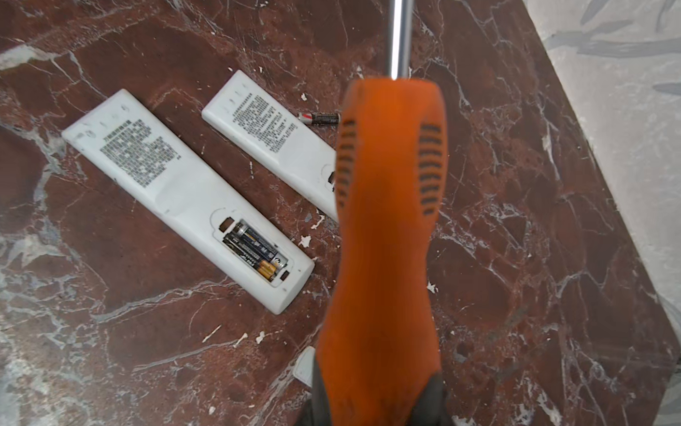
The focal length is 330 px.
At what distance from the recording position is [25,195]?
0.745 feet

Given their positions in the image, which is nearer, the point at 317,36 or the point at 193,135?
the point at 193,135

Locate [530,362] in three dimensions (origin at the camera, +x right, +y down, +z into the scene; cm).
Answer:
(23.1, 17.1, 37.0)

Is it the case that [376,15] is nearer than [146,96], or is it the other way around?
[146,96]

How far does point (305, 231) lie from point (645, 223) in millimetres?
604

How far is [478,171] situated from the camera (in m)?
0.391

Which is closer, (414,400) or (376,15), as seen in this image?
(414,400)

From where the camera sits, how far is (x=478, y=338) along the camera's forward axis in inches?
13.65

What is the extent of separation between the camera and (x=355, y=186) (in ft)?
0.199

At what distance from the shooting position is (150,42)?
274mm

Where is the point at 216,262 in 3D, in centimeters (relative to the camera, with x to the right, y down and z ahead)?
(-8.9, 3.5, 24.7)

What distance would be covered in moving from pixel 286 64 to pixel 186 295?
0.207 meters

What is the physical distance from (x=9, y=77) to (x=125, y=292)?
0.149 metres

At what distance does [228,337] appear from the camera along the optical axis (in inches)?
10.00

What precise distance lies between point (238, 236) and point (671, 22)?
0.592m

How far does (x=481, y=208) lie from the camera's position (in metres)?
0.382

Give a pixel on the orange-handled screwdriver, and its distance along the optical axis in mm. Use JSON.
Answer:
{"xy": [384, 261], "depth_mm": 62}

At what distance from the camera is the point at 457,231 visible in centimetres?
36.2
